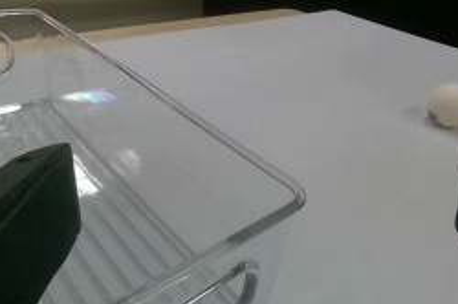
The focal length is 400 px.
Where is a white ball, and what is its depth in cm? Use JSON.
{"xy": [451, 97], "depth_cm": 33.8}
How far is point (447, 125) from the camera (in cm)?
35.0
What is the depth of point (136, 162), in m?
0.22
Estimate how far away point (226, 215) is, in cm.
17.2
